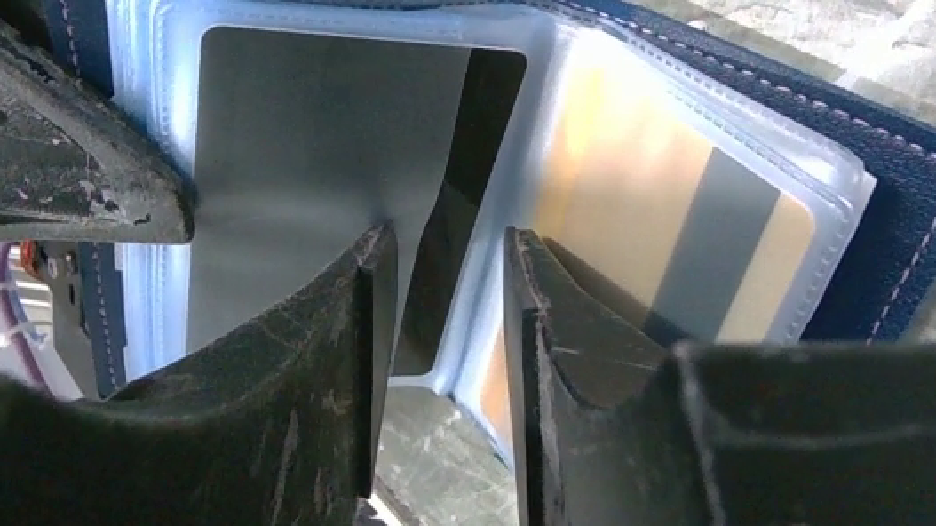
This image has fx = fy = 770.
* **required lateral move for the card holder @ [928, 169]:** right
